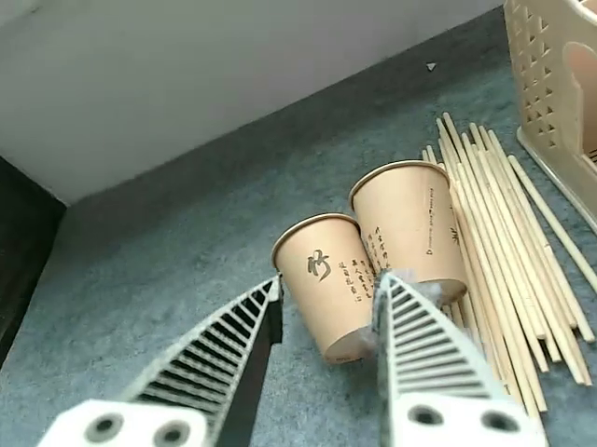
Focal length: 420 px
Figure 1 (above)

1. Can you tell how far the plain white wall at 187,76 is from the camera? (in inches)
20.4 in
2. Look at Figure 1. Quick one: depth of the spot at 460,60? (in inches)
15.6 in
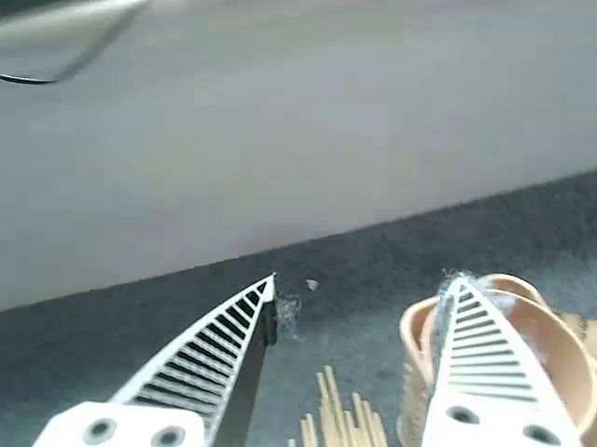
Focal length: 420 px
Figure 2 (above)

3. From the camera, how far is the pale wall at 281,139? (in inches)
14.1 in
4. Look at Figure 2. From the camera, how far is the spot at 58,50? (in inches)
10.0 in
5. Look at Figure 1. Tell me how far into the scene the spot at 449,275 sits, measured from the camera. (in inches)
9.7 in
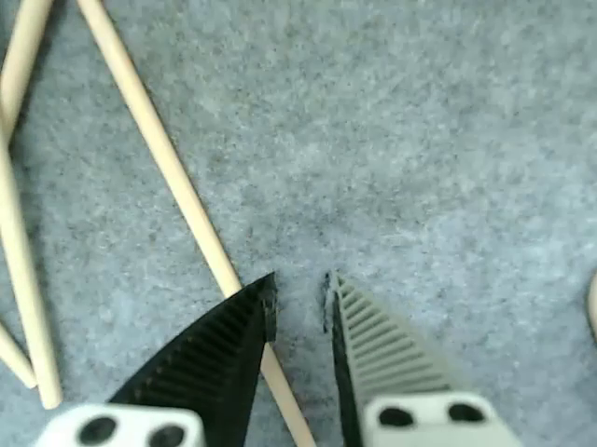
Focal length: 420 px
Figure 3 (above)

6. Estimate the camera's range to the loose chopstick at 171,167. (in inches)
4.3 in
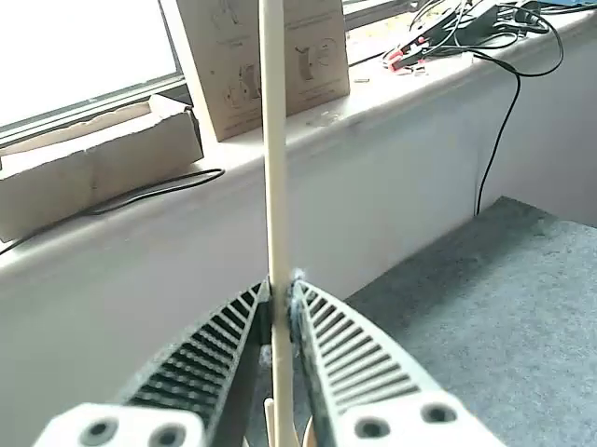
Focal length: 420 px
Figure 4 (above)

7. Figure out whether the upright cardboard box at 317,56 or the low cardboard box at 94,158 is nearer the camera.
the low cardboard box
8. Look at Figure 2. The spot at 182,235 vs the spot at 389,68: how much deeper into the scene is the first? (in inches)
3.6 in
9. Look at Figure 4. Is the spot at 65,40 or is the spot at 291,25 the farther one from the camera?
the spot at 65,40
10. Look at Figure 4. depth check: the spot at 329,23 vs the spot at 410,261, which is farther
the spot at 410,261
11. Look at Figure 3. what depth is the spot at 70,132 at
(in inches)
4.2 in
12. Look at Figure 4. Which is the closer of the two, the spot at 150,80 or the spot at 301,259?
the spot at 301,259
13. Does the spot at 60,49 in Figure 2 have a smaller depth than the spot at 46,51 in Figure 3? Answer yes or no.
no
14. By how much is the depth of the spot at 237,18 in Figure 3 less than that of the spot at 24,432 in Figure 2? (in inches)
10.1 in
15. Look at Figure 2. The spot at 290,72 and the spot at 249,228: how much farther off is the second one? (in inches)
4.5 in
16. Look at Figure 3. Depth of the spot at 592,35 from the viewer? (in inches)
3.8 in
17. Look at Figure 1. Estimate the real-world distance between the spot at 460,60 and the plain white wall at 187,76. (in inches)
12.4 in
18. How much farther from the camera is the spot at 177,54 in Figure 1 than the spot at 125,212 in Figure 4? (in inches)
5.5 in
